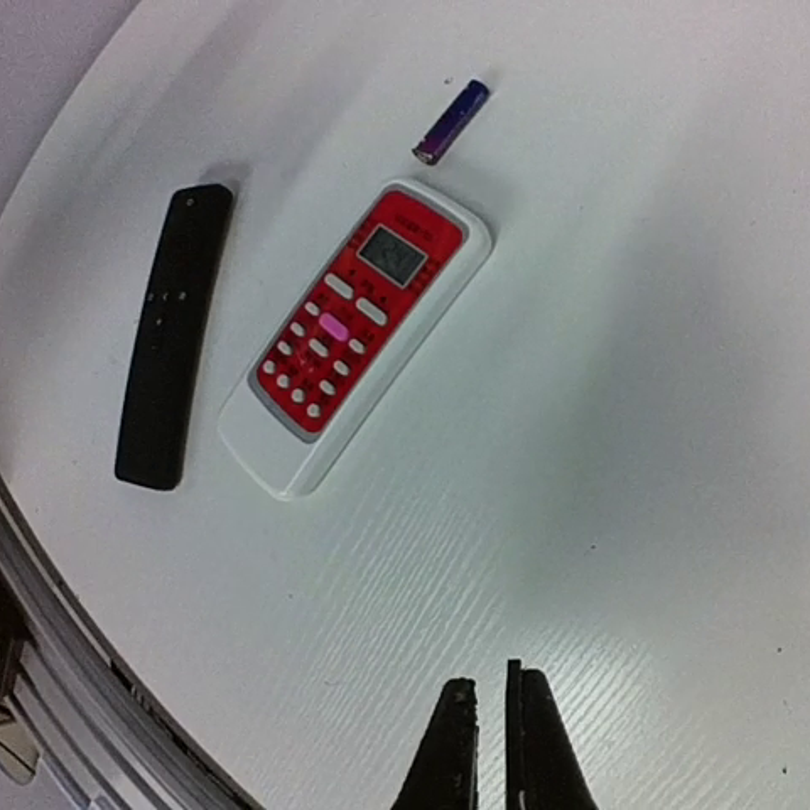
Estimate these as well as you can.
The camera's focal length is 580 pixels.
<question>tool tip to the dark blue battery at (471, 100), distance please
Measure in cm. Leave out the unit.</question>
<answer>22.6</answer>
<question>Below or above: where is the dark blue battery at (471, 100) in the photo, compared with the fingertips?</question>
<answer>above</answer>
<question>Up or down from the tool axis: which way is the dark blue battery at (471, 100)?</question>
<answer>up</answer>
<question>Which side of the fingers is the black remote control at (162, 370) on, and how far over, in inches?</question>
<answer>5.9 to the left</answer>
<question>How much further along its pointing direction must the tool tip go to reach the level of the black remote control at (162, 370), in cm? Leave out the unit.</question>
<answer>16.5</answer>
